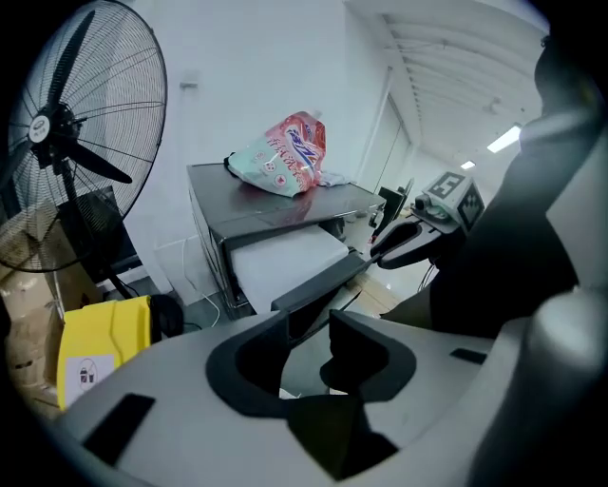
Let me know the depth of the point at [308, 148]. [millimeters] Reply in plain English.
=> Looks like 331mm.
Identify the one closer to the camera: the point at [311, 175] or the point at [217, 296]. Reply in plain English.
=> That's the point at [311, 175].
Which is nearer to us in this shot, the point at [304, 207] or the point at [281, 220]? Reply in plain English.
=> the point at [281, 220]
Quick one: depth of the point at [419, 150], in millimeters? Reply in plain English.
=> 3769mm from the camera.
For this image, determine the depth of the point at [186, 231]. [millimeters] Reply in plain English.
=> I'd say 574mm.
